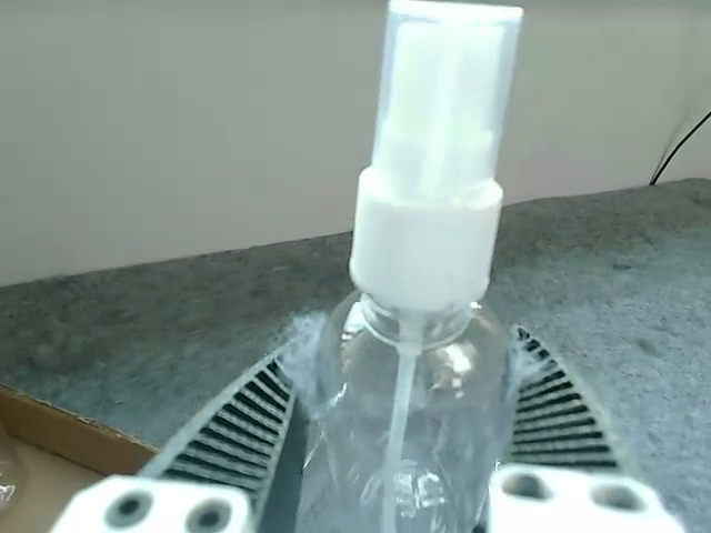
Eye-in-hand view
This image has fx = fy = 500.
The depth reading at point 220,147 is 15.9 inches.
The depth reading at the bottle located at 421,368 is 4.1 inches.
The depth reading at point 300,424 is 4.3 inches.
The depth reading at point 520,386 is 4.0 inches.
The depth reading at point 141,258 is 17.0 inches.
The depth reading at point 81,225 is 15.6 inches.
